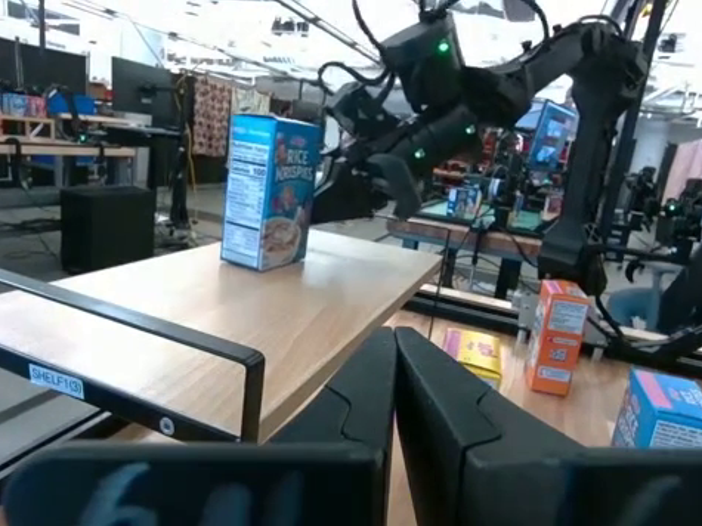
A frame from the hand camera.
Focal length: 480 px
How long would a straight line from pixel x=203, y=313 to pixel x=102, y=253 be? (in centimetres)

328.5 centimetres

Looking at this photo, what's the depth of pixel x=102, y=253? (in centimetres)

318.0 centimetres

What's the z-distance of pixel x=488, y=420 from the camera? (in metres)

0.064 metres

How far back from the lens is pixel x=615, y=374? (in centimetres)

64.0 centimetres

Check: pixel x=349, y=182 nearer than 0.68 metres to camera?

yes

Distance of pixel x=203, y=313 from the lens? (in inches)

11.4 inches

